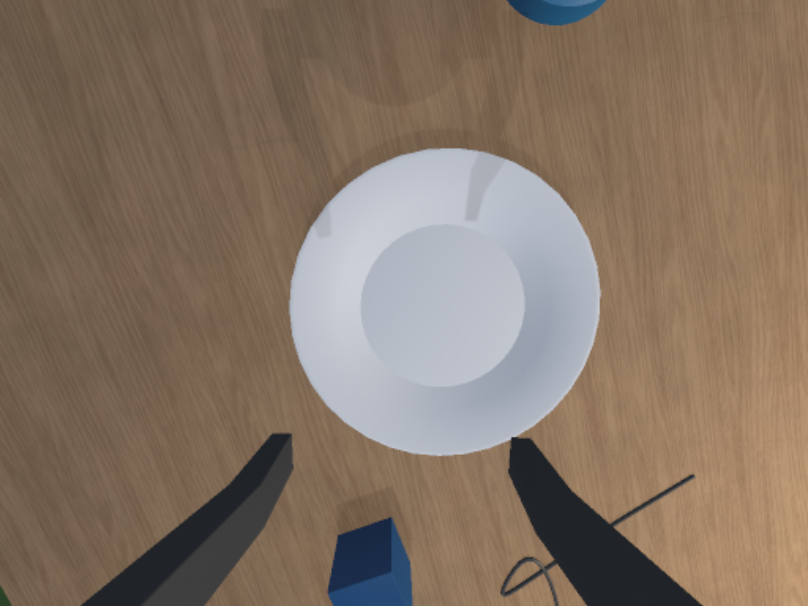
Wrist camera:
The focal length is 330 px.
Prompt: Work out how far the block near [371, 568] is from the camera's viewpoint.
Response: 23.0 centimetres

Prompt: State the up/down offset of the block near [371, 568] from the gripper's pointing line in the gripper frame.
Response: down 14.9 centimetres

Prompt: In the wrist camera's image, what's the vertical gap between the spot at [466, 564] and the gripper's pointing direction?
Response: down 19.2 centimetres

